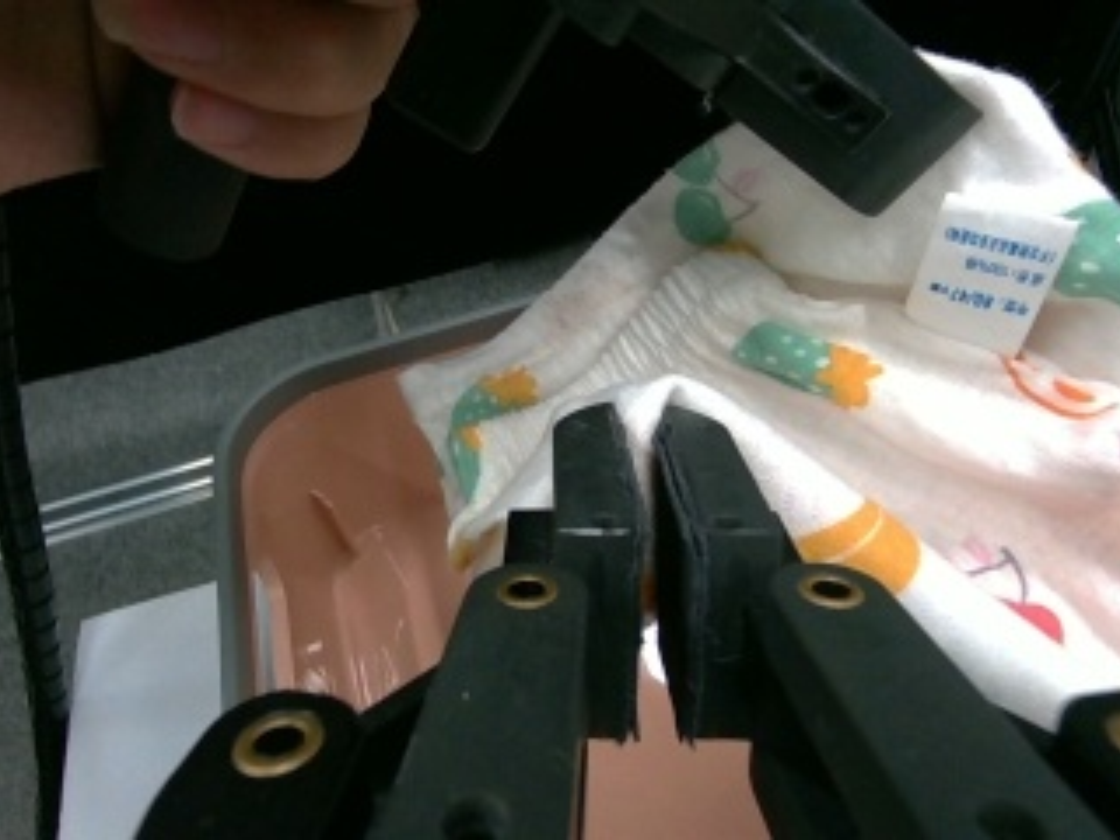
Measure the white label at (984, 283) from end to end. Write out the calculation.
Real size ≈ 2.1 cm
Edges: (964, 341), (1011, 210)
Size in pixels = √((1011 − 964)² + (341 − 210)²) = 139 px
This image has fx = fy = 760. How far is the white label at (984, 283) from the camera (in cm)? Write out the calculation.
Depth = focal length × real size ÷ size in pixels = 760 × 2.1 ÷ 139 = 11.5 cm
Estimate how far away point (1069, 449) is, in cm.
9.7
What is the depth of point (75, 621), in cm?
104.2
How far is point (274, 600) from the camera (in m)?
0.230
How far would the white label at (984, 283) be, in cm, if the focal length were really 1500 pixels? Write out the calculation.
Depth = focal length × real size ÷ size in pixels = 1500 × 2.1 ÷ 139 = 22.7 cm
